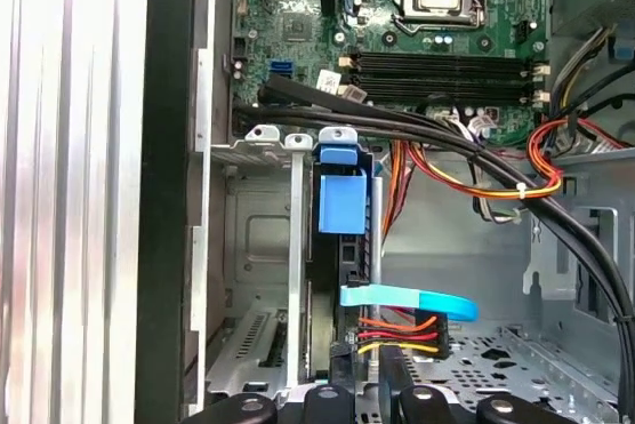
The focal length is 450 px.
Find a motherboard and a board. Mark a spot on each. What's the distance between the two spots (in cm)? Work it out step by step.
Motherboard: pixel (393, 5), depth ≈ 35.1 cm
Board: pixel (282, 25), depth ≈ 34.6 cm
Difference in the image plane ≈ 8.7 cm
Depth difference = 35.1 − 34.6 = 0.5 cm
Total distance = √(difference in the image plane² + depth difference²) = √(8.7² + 0.5²) = 8.7 cm
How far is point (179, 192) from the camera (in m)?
0.185
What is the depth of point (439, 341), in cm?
21.3
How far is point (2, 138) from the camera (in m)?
0.353
